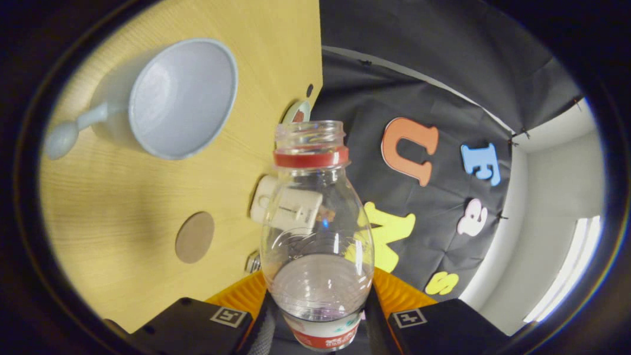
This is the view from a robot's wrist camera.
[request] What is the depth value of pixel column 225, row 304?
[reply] The depth is 7 centimetres.
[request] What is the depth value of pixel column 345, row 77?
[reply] The depth is 83 centimetres.
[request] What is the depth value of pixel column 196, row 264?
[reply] The depth is 34 centimetres.
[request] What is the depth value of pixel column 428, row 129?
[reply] The depth is 85 centimetres.
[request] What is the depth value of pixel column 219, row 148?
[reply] The depth is 35 centimetres.
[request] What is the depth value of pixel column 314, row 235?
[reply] The depth is 8 centimetres.
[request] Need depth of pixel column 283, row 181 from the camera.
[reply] 9 centimetres.
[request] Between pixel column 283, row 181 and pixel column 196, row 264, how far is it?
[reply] About 42 centimetres.
